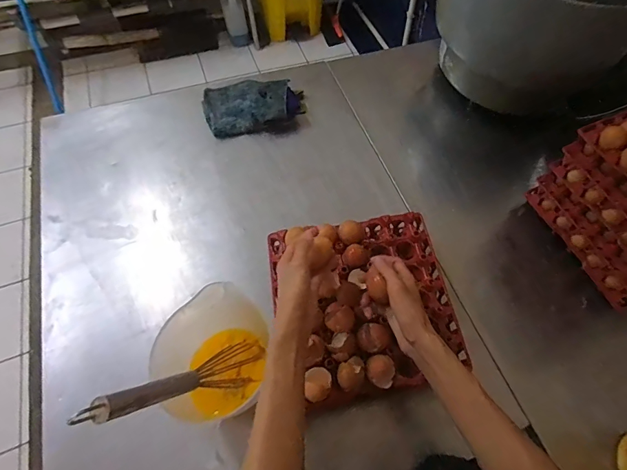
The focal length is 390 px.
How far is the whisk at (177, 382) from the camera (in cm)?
49.1
